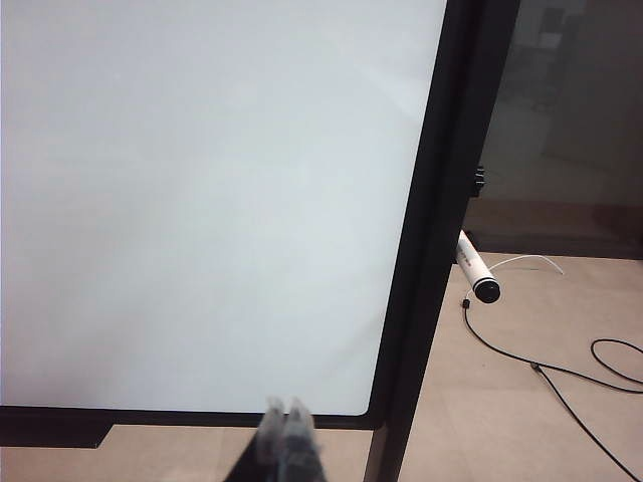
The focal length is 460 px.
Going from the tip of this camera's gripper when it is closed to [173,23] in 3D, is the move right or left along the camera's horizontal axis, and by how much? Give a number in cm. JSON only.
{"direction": "left", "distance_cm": 7.9}

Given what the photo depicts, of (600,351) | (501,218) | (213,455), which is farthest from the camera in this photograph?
(501,218)

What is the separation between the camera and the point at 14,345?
1.199 feet

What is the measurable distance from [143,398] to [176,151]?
0.738 feet

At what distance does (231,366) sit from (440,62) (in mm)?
278

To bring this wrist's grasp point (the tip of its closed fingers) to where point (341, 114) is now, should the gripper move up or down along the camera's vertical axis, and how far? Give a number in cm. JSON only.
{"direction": "up", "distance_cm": 11.6}

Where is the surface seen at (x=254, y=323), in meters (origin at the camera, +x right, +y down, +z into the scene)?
(-0.057, 0.067, 0.361)

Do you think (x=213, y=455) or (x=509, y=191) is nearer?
(x=213, y=455)

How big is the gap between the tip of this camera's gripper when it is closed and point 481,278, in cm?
22.3

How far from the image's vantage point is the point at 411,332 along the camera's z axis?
35.0 centimetres

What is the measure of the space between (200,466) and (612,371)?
1.41 m

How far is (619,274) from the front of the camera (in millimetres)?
2335

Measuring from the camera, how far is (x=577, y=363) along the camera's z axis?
5.387 ft

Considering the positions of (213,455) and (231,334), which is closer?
(231,334)

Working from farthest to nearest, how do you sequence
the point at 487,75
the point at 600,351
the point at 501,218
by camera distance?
the point at 501,218, the point at 600,351, the point at 487,75

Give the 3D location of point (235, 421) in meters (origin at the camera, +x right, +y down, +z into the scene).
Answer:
(-0.082, 0.163, 0.411)

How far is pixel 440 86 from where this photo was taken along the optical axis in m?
0.28

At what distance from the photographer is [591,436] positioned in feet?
4.38

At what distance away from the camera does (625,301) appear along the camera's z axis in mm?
2079

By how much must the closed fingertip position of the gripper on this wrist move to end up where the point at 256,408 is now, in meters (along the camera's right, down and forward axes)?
(-0.053, 0.111, 0.307)

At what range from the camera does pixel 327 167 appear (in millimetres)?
303

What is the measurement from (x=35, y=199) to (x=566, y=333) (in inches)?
75.67

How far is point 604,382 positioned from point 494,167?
1.06m

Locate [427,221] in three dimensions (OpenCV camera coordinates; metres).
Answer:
(0.069, -0.012, 0.314)

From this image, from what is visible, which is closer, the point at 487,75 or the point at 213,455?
the point at 487,75

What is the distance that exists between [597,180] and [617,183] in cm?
11.3

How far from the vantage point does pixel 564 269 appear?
7.632 feet
